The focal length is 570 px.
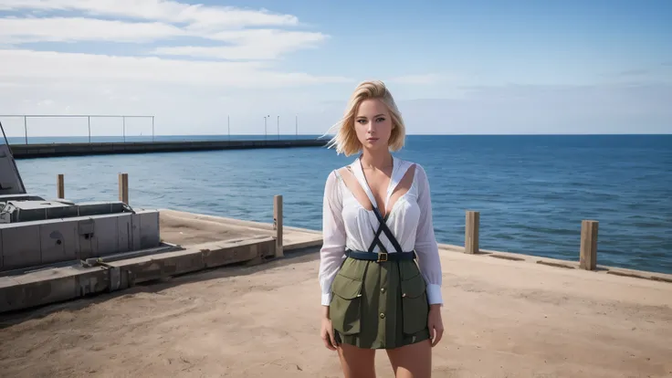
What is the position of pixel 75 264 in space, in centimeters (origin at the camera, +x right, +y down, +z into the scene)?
(-374, 108, 820)

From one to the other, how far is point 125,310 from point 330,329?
5.19m

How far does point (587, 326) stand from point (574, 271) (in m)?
3.27

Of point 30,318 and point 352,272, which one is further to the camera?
point 30,318

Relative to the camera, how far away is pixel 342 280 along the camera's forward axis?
104 inches

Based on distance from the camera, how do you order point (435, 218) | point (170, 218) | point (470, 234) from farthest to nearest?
point (435, 218) → point (170, 218) → point (470, 234)

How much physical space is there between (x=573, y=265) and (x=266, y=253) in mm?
5473

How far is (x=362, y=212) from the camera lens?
2.62m

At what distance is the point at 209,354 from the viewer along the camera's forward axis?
18.6 ft

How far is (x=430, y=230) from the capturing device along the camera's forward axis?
9.00 feet

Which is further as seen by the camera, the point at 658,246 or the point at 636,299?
the point at 658,246

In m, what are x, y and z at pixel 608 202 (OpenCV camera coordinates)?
(18.15, 0.88, 38.03)

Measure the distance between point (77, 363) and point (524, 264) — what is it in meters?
7.50

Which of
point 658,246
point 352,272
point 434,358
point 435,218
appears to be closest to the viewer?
point 352,272

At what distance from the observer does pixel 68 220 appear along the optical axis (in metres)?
8.47

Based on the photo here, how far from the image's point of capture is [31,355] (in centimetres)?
567

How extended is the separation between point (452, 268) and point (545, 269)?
5.19 ft

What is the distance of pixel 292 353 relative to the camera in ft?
18.7

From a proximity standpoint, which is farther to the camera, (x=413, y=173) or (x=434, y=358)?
(x=434, y=358)

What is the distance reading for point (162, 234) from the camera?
38.6 ft

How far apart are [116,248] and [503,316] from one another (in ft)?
19.6

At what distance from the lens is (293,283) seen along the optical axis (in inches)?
339

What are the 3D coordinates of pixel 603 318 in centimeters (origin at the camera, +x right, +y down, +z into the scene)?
(326, 158, 696)
